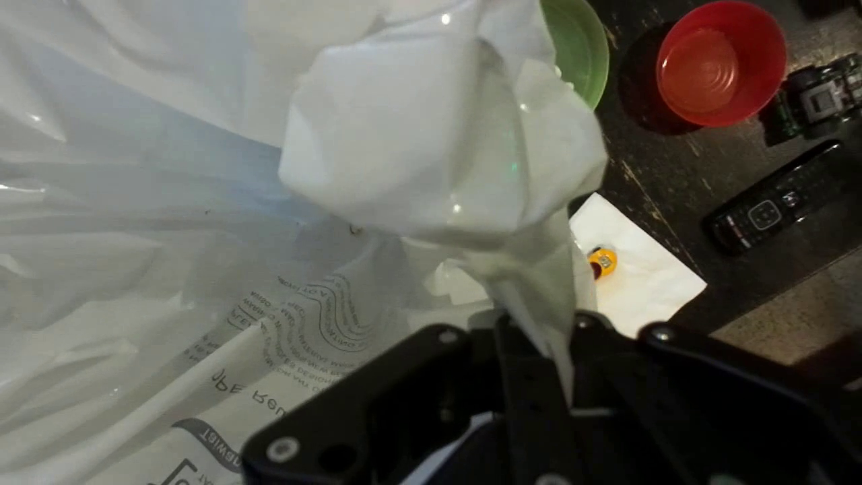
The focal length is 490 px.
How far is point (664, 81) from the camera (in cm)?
53.5
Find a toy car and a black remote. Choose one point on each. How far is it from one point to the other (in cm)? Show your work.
Toy car: pixel (818, 98), depth: about 48.8 cm
Black remote: pixel (809, 182), depth: about 52.2 cm
Gap in the image plane: about 8.1 cm
Depth gap = 52.2 - 48.8 = 3.4 cm
Straight-line distance = sqrt(gap in the image plane^2 + depth gap^2) = sqrt(8.1^2 + 3.4^2) = 8.8 cm
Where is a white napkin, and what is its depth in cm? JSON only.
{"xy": [644, 292], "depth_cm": 58.6}
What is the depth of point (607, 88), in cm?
55.6
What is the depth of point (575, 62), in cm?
55.1
